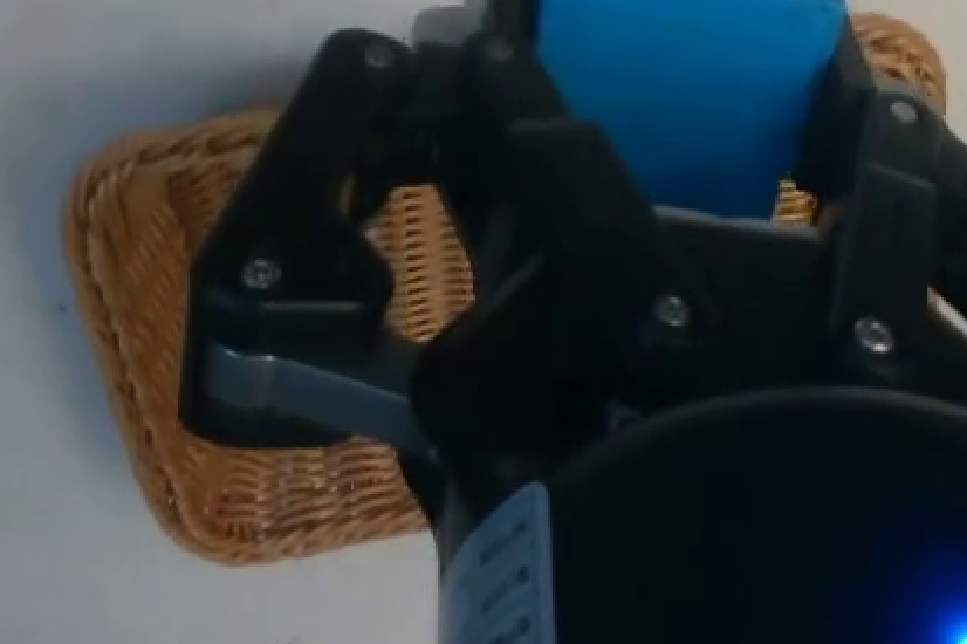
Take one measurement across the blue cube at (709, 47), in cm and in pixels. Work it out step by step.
Physical size: about 4.0 cm
Endpoints: (539, 16), (823, 68)
Apparent size = sqrt((823 - 539)^2 + (68 - 16)^2) = 289 px
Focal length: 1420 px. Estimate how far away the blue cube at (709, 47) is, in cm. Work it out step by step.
Distance from the camera = focal length * physical size / apparent size = 1420 * 4.0 / 289 = 19.7 cm
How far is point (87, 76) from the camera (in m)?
0.491
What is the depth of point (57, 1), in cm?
47.4
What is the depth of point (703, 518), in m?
0.112
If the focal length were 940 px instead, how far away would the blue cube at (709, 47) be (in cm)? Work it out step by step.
Distance from the camera = focal length * physical size / apparent size = 940 * 4.0 / 289 = 13.0 cm
